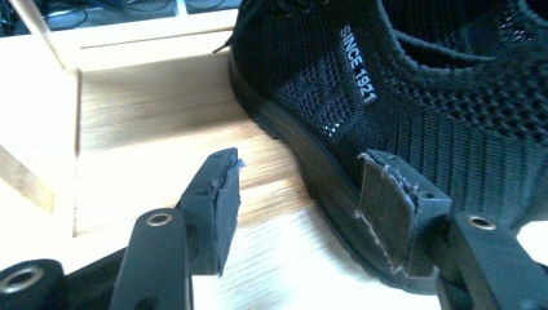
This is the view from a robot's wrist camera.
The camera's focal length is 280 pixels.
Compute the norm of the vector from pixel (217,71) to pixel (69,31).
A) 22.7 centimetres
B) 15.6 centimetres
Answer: B)
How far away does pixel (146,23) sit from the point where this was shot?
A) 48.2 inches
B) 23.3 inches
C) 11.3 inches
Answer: C)
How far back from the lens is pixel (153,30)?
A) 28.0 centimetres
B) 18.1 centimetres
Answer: A)
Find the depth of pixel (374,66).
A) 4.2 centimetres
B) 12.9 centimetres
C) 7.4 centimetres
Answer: B)
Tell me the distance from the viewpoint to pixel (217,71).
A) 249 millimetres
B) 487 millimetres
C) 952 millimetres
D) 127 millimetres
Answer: A)
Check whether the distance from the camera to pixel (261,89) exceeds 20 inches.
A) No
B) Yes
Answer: A)
